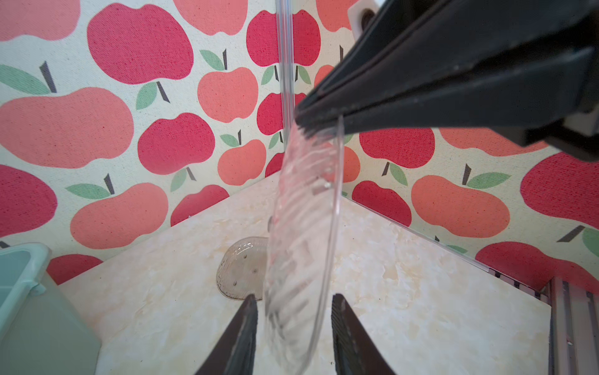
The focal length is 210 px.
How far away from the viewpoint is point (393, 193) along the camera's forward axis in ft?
1.935

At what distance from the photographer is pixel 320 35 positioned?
566 millimetres

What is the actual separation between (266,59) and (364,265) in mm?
598

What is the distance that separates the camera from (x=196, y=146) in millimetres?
576

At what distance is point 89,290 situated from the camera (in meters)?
0.428

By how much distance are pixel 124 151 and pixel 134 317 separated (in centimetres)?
31.9

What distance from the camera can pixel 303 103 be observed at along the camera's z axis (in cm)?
8.8

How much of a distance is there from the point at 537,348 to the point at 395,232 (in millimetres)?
265

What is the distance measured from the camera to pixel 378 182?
0.610 m

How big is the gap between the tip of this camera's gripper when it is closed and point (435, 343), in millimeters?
376

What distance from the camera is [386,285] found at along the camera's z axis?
16.29 inches

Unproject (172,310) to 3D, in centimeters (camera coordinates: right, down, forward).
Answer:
(-22.7, 22.1, 39.1)

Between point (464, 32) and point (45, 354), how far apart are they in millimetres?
435

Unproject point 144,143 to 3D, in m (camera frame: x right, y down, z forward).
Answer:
(-0.351, -0.086, 0.490)

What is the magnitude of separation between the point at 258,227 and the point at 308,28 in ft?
1.739

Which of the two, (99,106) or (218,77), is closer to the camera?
(99,106)

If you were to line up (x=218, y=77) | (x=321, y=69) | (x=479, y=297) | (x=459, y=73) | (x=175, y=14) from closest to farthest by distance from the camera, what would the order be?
(x=459, y=73), (x=479, y=297), (x=175, y=14), (x=218, y=77), (x=321, y=69)

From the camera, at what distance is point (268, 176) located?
0.803 metres

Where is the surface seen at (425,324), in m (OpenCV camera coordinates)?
(0.221, 0.222, 0.355)

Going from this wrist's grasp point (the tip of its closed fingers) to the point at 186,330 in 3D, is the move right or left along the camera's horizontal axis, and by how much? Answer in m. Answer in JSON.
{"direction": "left", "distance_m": 0.187}

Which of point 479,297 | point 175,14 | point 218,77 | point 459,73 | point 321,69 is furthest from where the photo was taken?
point 321,69

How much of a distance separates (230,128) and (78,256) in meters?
0.448

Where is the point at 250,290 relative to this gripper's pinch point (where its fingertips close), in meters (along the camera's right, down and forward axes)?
(-0.087, 0.147, 0.322)

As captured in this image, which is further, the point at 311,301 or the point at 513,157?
the point at 513,157

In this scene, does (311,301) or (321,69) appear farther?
(321,69)

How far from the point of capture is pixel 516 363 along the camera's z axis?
1.017 ft

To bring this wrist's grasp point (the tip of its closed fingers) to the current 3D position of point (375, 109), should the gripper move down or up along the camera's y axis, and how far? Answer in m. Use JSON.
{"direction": "up", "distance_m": 0.075}
